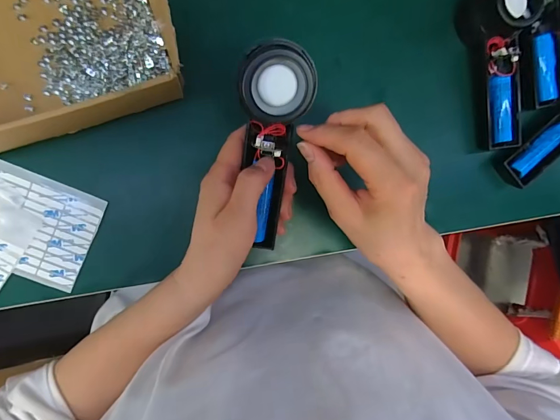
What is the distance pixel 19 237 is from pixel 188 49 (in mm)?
235

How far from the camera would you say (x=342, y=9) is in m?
0.377

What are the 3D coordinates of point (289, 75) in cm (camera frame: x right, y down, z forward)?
(0.6, -9.2, 24.7)

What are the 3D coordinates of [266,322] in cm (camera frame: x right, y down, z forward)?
(-1.2, 9.6, 30.9)

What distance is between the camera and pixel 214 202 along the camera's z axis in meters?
0.263

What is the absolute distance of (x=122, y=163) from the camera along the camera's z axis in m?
0.331

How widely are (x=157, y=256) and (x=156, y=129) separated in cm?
12.1

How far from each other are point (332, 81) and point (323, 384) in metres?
0.281

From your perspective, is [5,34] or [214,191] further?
[5,34]

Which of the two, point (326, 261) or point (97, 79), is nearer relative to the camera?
point (97, 79)

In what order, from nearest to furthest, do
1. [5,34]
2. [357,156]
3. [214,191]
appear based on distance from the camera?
[357,156] < [214,191] < [5,34]

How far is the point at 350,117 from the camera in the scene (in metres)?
0.256

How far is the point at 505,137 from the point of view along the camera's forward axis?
1.281 feet

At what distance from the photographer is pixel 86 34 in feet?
1.053

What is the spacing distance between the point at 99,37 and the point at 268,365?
12.56 inches

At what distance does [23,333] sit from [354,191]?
1187mm

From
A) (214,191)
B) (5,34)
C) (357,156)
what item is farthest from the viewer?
(5,34)

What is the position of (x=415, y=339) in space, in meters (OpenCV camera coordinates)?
(0.108, 0.104, 0.298)

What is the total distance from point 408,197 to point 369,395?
0.130 meters

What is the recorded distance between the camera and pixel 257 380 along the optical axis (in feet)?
0.803

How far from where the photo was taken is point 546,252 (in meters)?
0.768

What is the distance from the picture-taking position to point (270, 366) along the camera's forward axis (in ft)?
0.843
